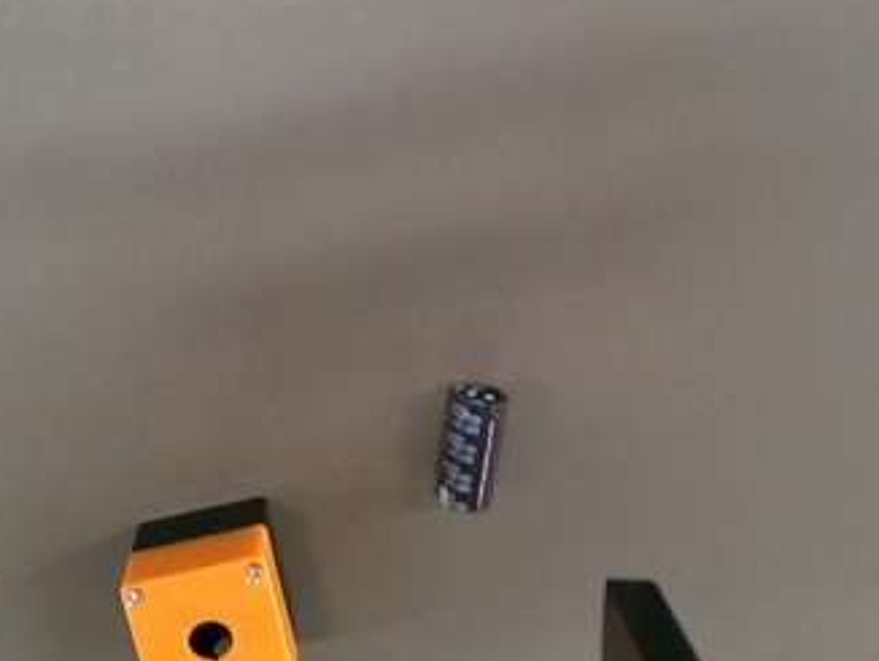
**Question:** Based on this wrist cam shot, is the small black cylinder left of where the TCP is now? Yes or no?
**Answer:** No

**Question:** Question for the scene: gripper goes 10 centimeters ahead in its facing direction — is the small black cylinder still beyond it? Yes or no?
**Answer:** Yes

